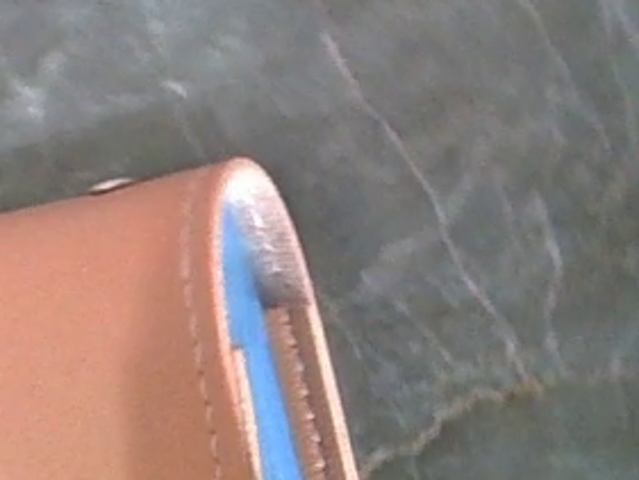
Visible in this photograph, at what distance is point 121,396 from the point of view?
0.096 m

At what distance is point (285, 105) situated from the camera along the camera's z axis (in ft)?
0.334

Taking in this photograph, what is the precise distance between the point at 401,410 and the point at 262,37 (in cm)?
4.6

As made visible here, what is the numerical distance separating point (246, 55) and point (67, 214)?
2.7cm

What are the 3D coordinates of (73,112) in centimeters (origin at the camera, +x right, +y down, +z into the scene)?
(-3.1, -1.6, 11.1)

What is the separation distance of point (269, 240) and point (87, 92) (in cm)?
3.1

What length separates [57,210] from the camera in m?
0.100

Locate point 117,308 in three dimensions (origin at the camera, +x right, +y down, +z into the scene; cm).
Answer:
(-2.2, 0.7, 9.5)

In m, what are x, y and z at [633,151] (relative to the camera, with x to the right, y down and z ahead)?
(0.031, -0.009, 0.091)

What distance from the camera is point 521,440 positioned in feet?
0.327

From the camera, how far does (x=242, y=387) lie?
93 millimetres

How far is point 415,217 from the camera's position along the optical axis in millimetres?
99

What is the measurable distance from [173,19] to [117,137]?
16 mm

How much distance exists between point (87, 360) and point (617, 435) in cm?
5.8

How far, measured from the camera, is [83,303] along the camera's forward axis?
3.80 inches

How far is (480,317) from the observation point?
0.099m

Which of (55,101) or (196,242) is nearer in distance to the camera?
(196,242)

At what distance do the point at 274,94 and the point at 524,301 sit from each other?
0.118ft

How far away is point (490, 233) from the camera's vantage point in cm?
9.7
